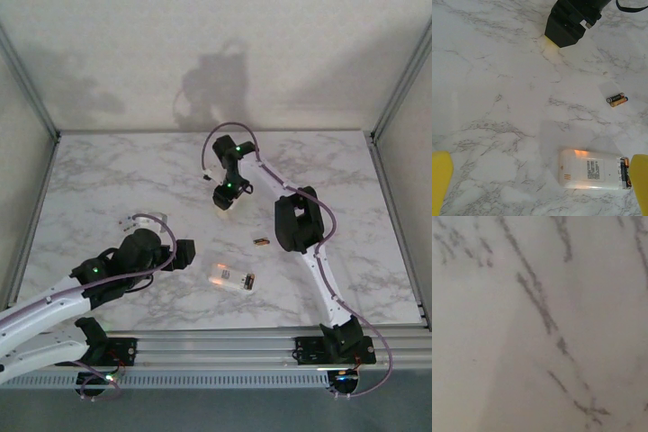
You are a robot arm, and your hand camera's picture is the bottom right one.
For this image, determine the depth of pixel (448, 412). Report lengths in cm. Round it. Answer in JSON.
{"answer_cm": 9}
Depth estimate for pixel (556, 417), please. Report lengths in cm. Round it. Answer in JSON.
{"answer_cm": 8}
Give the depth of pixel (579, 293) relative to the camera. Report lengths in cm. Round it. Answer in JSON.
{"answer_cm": 8}
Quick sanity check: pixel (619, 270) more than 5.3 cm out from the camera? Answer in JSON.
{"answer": true}
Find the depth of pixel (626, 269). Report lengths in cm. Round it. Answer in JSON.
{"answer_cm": 8}
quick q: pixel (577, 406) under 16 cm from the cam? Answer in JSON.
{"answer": true}
